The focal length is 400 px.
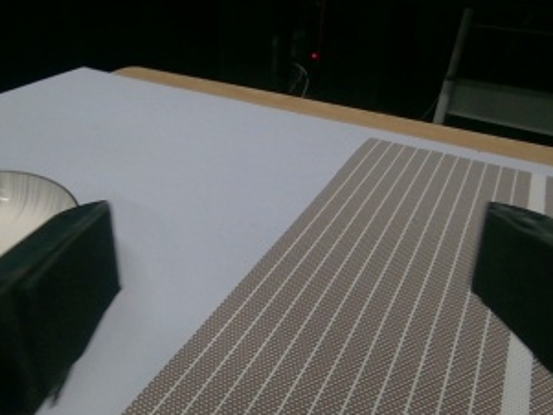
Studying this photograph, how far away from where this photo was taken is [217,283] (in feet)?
0.83

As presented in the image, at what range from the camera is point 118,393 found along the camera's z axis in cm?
19.0

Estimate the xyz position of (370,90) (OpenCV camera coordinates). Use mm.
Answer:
(394, -492, 1700)

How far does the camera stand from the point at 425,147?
0.40 meters

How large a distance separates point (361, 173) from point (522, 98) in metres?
1.38

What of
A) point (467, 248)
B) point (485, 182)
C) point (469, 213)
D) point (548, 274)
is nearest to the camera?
point (548, 274)

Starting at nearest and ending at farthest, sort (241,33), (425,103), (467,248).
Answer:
1. (467,248)
2. (241,33)
3. (425,103)

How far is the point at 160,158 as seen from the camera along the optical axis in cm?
38.7

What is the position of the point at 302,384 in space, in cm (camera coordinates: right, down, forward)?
(1.3, 8.7, 19.6)

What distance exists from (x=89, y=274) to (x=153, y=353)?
5.92 inches

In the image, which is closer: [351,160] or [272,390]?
[272,390]

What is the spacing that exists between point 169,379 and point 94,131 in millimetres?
330

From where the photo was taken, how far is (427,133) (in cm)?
45.1

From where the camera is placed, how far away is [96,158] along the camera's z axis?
0.39 meters

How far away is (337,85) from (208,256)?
5.668 ft

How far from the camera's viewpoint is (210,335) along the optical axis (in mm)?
219

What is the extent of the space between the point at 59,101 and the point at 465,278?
0.51 meters

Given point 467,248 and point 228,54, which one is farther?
point 228,54

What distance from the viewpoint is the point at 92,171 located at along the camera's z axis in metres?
0.36

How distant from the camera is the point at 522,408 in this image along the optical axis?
0.614 feet

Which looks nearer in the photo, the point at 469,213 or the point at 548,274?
the point at 548,274

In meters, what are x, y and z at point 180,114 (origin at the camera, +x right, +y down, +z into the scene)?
(-0.115, -0.112, 0.478)

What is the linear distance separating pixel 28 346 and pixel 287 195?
28.0 centimetres
